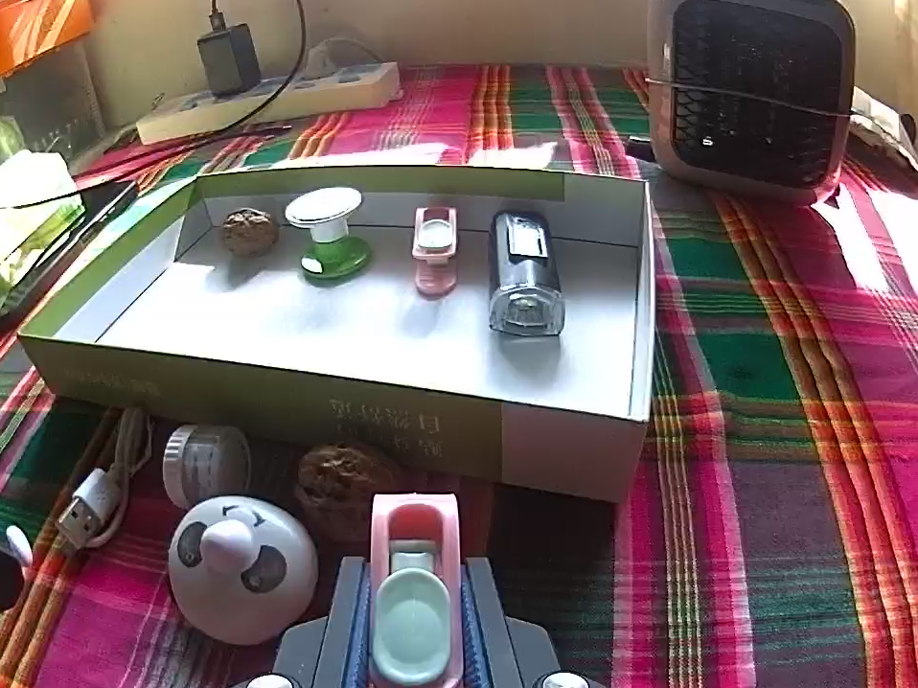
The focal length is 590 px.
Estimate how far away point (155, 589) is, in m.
0.165
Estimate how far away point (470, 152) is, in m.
0.348
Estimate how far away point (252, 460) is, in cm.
19.4
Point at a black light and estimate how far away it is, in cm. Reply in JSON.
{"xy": [525, 274], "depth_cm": 20.8}
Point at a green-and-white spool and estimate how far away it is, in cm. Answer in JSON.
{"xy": [332, 236], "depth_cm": 25.0}
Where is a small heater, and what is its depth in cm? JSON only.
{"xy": [748, 82], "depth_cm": 22.9}
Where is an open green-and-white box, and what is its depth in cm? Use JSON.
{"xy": [317, 413], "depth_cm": 17.5}
